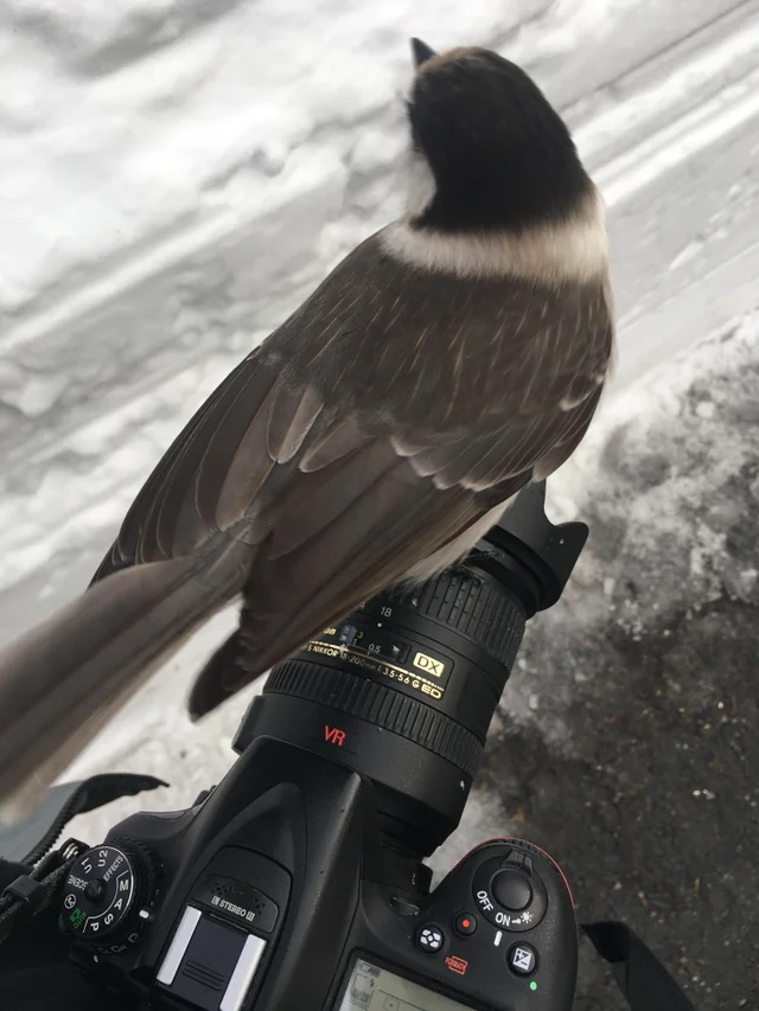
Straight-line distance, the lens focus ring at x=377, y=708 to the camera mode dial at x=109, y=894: 9.0 cm.
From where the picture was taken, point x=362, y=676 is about 35.7 cm away.
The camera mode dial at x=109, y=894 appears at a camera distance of 30.6 cm.
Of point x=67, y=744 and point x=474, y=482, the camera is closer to point x=67, y=744.
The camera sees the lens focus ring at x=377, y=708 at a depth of 35.2 cm.
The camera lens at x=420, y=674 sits 35.8 cm from the camera.
